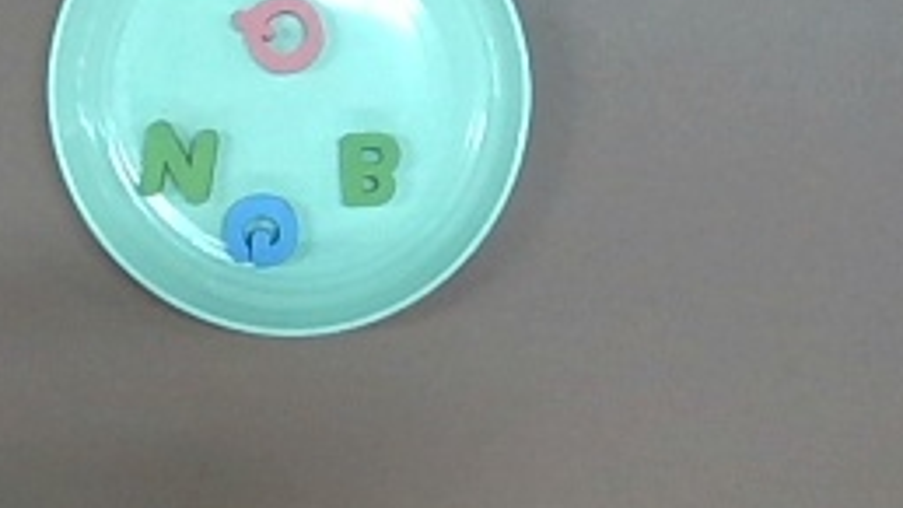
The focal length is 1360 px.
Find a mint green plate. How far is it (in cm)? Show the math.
Pixel: (285, 57)
Endpoints: (50, 92), (530, 92)
Span in the image = 530 − 50 = 480 px
Physical span ≈ 19.8 cm
Distance = focal length × physical span ÷ span in the image = 1360 × 19.8 ÷ 480 = 56.1 cm
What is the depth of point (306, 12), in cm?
57.0
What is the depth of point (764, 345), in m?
0.595
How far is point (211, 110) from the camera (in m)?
0.579
